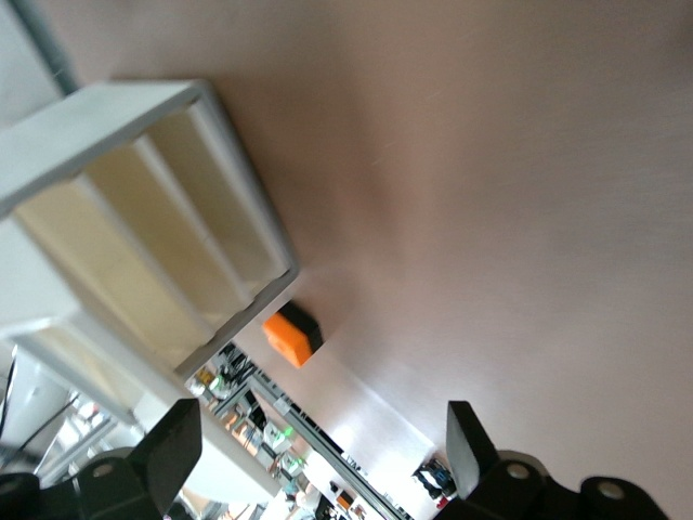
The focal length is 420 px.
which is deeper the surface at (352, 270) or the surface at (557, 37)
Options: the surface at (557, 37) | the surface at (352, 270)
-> the surface at (352, 270)
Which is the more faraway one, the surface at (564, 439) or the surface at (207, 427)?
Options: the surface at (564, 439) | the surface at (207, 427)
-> the surface at (207, 427)
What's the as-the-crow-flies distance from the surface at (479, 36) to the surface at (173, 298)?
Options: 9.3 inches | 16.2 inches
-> 16.2 inches
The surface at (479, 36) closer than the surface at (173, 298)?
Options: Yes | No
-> Yes
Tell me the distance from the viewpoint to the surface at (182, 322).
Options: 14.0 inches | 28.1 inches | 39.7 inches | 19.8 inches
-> 19.8 inches
